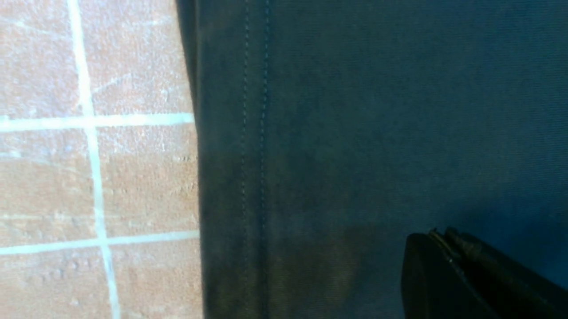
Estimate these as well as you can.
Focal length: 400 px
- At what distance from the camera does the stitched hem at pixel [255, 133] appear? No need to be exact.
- about 13 centimeters
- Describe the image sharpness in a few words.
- Slightly soft and grainy
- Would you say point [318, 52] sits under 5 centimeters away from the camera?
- no
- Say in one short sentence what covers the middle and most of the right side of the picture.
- It is a piece of dark fabric.
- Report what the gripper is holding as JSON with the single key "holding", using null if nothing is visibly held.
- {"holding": null}
